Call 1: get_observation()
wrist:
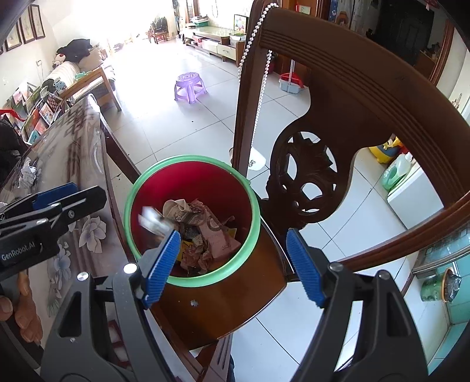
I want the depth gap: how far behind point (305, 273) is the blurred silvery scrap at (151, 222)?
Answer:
Approx. 24.7 centimeters
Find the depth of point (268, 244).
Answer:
Approx. 48.8 centimeters
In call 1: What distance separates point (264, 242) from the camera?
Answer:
Approx. 49.0 centimeters
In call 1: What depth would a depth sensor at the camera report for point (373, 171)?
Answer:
Approx. 112.0 centimeters
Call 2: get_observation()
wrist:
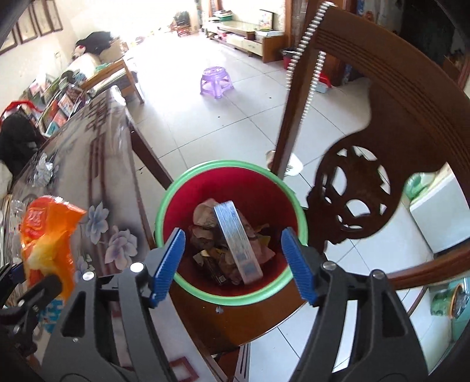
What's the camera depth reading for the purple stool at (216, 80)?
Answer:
Approx. 142.7 centimeters
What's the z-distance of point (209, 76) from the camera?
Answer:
Approx. 139.5 centimeters
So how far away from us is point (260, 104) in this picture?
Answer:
Approx. 142.2 centimeters
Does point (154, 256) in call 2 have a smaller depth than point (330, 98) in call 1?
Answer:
Yes
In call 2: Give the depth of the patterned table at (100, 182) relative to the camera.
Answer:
Approx. 24.2 centimeters
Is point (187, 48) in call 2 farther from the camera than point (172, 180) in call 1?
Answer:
Yes
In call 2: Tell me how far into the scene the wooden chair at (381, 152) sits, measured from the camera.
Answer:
Approx. 17.5 centimeters
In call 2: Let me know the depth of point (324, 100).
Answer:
Approx. 141.3 centimeters
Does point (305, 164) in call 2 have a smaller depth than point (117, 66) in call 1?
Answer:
Yes
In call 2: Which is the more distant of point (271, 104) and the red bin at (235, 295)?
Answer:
Point (271, 104)
